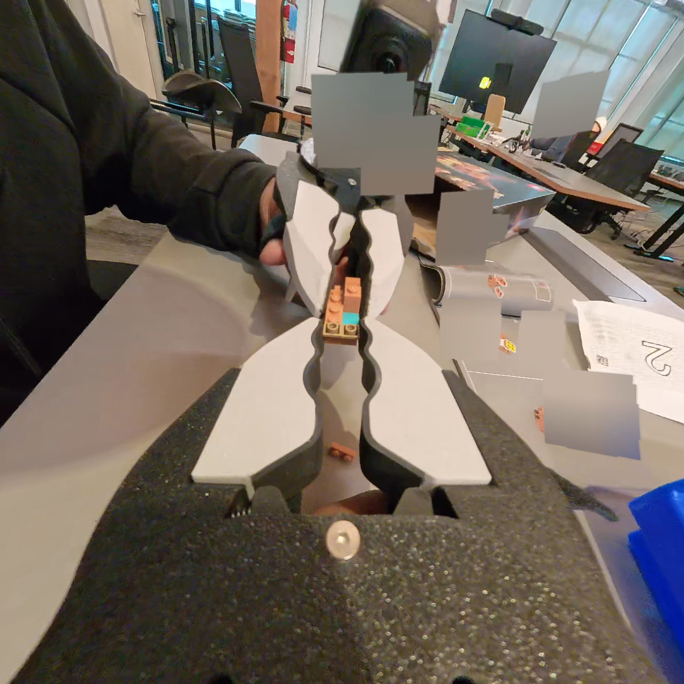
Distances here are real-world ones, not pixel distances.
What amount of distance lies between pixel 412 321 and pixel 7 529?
29.6 cm

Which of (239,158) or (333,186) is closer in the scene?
(333,186)

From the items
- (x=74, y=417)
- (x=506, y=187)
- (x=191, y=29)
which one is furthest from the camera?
(x=191, y=29)

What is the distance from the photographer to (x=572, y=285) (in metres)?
0.44

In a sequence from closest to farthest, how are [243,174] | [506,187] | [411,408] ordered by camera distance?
1. [411,408]
2. [243,174]
3. [506,187]

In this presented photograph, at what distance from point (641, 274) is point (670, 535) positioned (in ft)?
14.23

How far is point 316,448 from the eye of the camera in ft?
0.24

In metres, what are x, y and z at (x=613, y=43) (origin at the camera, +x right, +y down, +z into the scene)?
(4.458, -4.885, 4.704)

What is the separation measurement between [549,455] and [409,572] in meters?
0.22

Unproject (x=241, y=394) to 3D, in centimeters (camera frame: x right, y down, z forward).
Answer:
(-3.0, 1.5, 8.4)

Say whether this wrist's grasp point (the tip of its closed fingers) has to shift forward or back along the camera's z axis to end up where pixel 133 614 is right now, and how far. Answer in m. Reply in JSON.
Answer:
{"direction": "back", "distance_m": 0.103}

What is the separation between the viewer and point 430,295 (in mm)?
338

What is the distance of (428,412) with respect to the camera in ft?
0.26

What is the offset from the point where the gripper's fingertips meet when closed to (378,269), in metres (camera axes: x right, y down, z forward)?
(0.021, -0.031, 0.017)

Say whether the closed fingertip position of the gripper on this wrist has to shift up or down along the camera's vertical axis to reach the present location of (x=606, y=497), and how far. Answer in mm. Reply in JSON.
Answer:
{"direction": "down", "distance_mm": 116}

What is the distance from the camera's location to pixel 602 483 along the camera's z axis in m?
0.20

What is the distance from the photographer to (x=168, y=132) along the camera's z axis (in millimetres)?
296

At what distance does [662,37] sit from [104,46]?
7668 millimetres

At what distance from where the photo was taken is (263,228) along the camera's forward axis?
0.888 feet

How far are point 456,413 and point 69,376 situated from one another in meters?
0.23

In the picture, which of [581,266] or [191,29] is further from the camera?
[191,29]

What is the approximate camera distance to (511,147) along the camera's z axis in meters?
2.63

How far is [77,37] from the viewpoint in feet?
0.76

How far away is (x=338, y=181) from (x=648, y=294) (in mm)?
588

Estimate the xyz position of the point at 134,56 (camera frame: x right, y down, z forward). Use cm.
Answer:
(-193.2, -266.3, 267.6)

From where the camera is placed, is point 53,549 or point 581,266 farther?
point 581,266

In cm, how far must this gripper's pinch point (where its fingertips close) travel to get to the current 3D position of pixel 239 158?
24.8
